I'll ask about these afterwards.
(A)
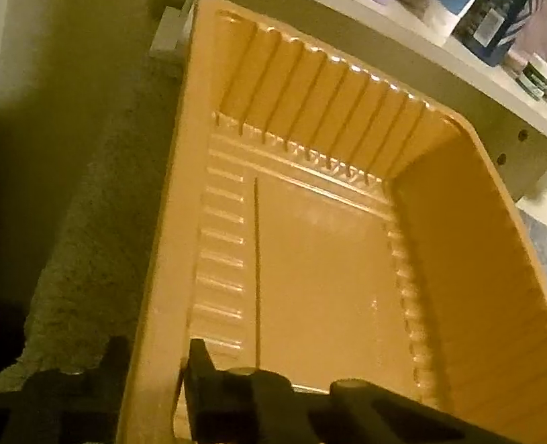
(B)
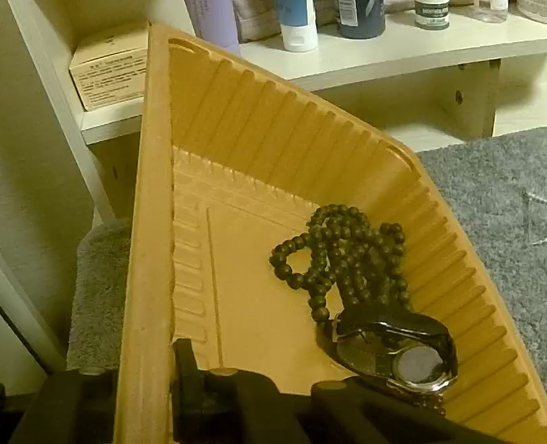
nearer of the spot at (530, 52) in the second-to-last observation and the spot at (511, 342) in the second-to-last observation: The spot at (511, 342) in the second-to-last observation.
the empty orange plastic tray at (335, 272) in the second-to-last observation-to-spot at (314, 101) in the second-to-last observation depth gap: 46 mm.
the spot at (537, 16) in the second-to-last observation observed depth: 395 mm.
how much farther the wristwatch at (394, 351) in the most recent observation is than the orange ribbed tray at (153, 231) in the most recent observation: 111 mm.
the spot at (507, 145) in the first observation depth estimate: 469 mm.
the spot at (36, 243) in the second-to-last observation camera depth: 605 mm.
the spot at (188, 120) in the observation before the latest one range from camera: 185 mm.
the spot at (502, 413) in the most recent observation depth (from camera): 217 mm.
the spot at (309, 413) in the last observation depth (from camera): 85 mm.
